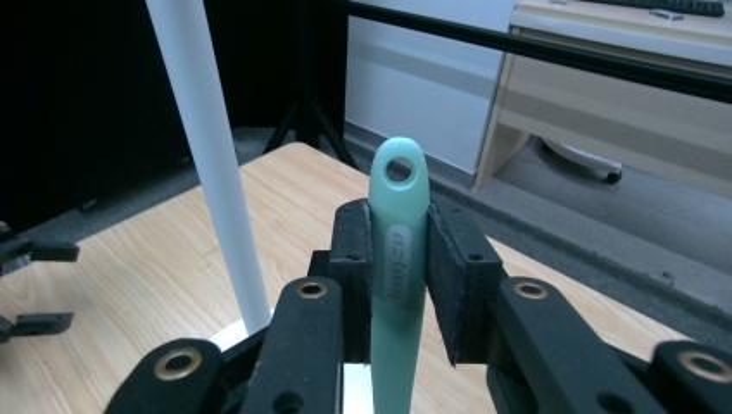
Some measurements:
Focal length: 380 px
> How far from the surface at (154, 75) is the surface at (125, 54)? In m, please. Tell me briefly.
They're about 0.12 m apart.
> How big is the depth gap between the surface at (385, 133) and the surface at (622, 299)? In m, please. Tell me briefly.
0.64 m more distance.
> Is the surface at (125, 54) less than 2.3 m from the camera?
yes
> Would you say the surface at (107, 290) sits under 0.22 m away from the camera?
no
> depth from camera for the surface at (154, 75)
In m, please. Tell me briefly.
Around 1.36 m.
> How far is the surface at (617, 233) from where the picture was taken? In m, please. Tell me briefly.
It's 1.46 m away.
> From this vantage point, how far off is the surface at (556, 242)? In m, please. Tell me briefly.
Maybe 1.41 m.
